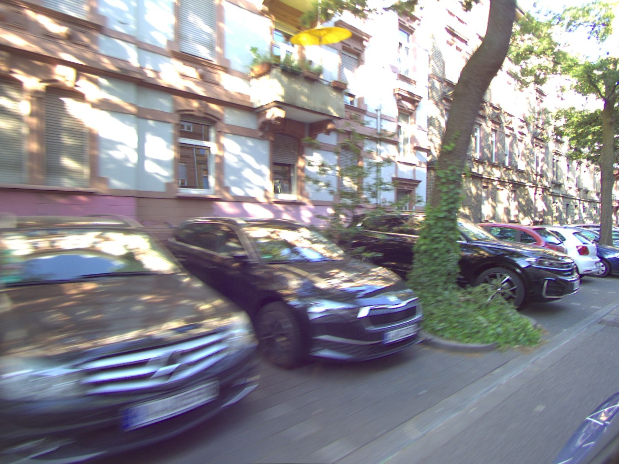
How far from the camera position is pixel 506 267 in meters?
6.77

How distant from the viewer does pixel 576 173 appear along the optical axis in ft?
122

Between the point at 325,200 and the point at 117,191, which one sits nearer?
the point at 117,191

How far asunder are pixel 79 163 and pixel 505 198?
25.2m

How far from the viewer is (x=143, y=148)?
379 inches

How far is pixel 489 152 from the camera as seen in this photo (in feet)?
78.5

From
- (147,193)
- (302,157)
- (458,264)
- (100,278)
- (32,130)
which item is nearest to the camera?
(100,278)

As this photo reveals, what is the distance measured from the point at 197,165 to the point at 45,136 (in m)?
6.17

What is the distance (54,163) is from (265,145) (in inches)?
236

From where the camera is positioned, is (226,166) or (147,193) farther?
(226,166)

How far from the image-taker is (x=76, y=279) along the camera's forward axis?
9.54 feet

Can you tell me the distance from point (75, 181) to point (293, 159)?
6931 millimetres

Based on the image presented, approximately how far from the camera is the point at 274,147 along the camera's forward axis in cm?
1284

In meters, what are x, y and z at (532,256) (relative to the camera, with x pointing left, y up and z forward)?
(-3.69, -0.38, 6.58)

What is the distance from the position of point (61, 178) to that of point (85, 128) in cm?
129

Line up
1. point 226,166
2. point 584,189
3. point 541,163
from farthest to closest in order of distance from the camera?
1. point 584,189
2. point 541,163
3. point 226,166

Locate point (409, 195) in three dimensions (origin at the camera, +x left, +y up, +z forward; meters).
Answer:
(-1.74, 0.62, 6.80)

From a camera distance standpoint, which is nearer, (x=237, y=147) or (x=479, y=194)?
(x=237, y=147)

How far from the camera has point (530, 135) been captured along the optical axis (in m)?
28.4

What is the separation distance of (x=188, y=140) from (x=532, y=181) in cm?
2607

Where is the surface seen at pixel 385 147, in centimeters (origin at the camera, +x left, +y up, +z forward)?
(-319, 346, 1645)

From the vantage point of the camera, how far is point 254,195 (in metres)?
12.0

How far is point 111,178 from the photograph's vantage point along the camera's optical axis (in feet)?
29.5
